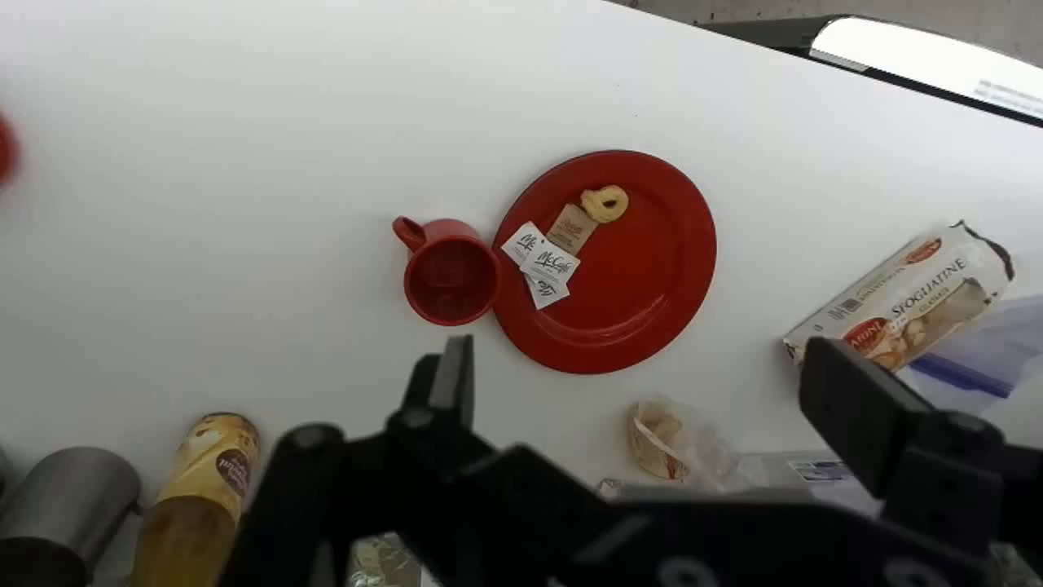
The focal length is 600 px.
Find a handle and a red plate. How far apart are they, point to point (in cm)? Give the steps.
Handle: pixel (407, 229), depth ≈ 56.3 cm
Red plate: pixel (639, 284), depth ≈ 67.1 cm
Offset across the image ≈ 24.4 cm
Depth offset = 67.1 - 56.3 = 10.8 cm
Total distance = √(offset across the image² + depth offset²) = √(24.4² + 10.8²) = 26.7 cm
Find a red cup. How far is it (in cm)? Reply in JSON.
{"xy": [451, 282], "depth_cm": 60.6}
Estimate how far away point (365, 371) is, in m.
0.654
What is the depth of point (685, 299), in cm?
68.0
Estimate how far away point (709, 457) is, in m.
0.696
